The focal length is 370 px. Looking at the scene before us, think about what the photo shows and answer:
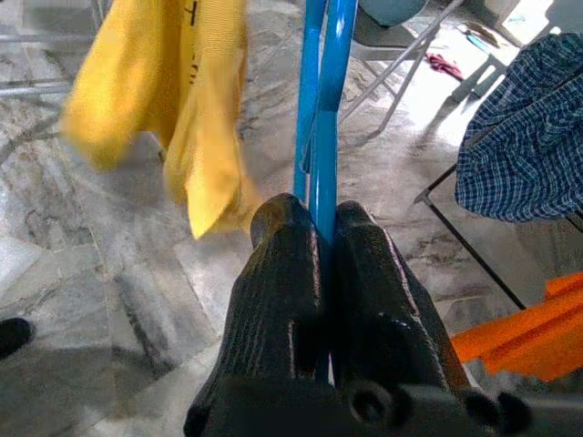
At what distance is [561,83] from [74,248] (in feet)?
3.296

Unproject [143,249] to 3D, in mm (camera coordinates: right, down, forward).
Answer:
(-342, 81, 859)

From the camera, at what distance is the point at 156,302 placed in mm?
808

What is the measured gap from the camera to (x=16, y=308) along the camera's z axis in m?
0.728

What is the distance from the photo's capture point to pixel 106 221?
86.7cm

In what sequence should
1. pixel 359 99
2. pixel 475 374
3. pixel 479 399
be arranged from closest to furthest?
pixel 479 399 < pixel 475 374 < pixel 359 99

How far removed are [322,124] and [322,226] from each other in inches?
0.89

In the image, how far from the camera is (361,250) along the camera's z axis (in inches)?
2.78

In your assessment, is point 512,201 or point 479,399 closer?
point 479,399

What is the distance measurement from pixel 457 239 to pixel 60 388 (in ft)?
3.610

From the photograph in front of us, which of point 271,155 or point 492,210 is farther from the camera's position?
point 271,155

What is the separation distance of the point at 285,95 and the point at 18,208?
0.867 metres

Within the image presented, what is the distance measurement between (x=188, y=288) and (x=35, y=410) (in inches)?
13.27

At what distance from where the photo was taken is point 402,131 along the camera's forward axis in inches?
55.62

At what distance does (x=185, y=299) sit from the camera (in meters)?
0.829

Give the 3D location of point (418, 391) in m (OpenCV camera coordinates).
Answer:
(0.021, 0.029, 0.060)

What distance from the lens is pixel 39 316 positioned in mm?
732

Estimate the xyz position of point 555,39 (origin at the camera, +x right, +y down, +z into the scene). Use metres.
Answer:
(0.488, -0.324, 0.680)

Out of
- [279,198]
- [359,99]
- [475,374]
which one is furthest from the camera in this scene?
[359,99]

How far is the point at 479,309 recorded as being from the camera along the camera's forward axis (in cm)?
103.4

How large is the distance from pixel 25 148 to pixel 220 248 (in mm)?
533

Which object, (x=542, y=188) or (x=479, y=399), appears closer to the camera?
(x=479, y=399)

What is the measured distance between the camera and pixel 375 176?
1222mm
